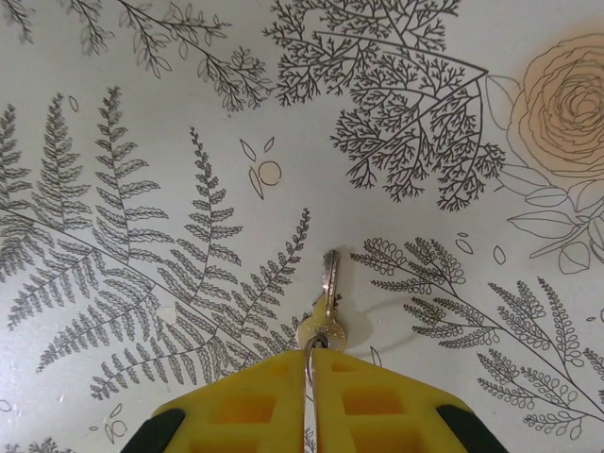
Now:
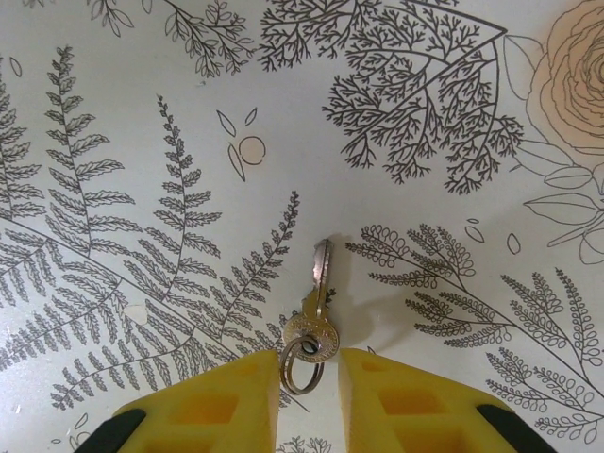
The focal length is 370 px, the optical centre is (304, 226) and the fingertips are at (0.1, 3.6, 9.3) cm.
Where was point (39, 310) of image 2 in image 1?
[83, 311]
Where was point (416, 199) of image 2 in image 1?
[412, 215]
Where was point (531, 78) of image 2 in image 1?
[511, 112]
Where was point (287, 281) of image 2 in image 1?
[299, 287]
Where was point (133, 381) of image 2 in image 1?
[162, 375]
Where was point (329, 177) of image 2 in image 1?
[336, 196]
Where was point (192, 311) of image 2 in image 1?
[216, 313]
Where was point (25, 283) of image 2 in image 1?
[72, 287]
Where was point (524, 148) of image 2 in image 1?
[506, 171]
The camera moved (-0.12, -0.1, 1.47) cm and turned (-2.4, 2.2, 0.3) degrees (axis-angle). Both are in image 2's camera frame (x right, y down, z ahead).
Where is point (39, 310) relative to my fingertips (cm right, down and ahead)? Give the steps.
Match in image 1: (83, 311)
Lens distortion: small
Corrected for the turn = (83, 311) rotated by (2.4, -2.2, -0.3) degrees = (66, 298)
Parallax in x = 66 - 39 = 27 px
Pixels from centre = 66 - 304 = -238 px
Depth = (focal length × move right - pixels from centre × move ahead) / parallax = (370 × (-0.12) - (-238) × 1.47) / 27 = (-44.4 - (-349.86)) / 27 = 305.46 / 27 = 11.3 cm
Right of the camera = (x - centre x) × depth / focal length = (39 - 304) × 11.3 / 370 = -8.1 cm
Down from the camera = (y - centre y) × depth / focal length = (310 - 226) × 11.3 / 370 = 2.6 cm
From the fingertips = (right, down, depth) - fingertips = (-8.1, 2.6, 11.3) - (0.1, 3.6, 9.3) = (-8.2, -1.0, 2.0) cm
Would closing now pinch that exact spot? no
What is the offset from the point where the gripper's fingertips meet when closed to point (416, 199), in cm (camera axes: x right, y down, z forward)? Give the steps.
Match in image 1: (412, 215)
Lens distortion: small
Corrected for the turn = (412, 215) rotated by (2.4, -2.2, -0.3) degrees = (397, 199)
Parallax in x = 397 - 416 = -19 px
Pixels from centre = 397 - 304 = 93 px
Depth = (focal length × move right - pixels from centre × move ahead) / parallax = (370 × (-0.12) - 93 × 1.47) / (-19) = (-44.4 - 136.71) / (-19) = -181.11 / (-19) = 9.5 cm
Right of the camera = (x - centre x) × depth / focal length = (416 - 304) × 9.5 / 370 = 2.9 cm
Down from the camera = (y - centre y) × depth / focal length = (199 - 226) × 9.5 / 370 = -0.7 cm
From the fingertips = (right, down, depth) - fingertips = (2.9, -0.7, 9.5) - (0.1, 3.6, 9.3) = (2.8, -4.3, 0.2) cm
Would closing now pinch that exact spot? no
